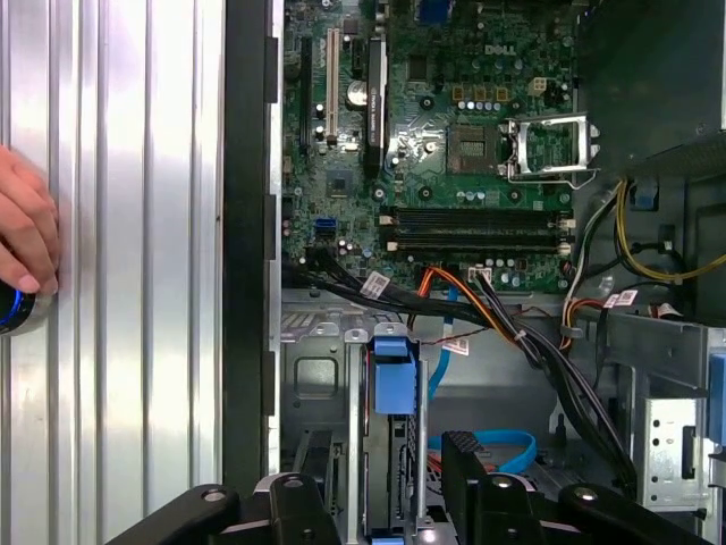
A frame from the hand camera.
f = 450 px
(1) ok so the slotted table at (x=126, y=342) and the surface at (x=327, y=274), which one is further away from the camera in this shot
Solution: The slotted table at (x=126, y=342) is further away.
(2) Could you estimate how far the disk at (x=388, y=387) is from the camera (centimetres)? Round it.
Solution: Roughly 23 cm from the viewpoint.
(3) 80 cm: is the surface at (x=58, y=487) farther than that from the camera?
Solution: nope
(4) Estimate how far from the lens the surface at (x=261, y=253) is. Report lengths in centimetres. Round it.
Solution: The camera is 21 cm from the surface at (x=261, y=253).
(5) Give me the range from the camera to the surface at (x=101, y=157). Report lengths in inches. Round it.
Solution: About 15 in from the camera.
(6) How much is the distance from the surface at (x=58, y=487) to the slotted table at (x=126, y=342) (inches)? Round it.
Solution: Roughly 5 in in a straight line.
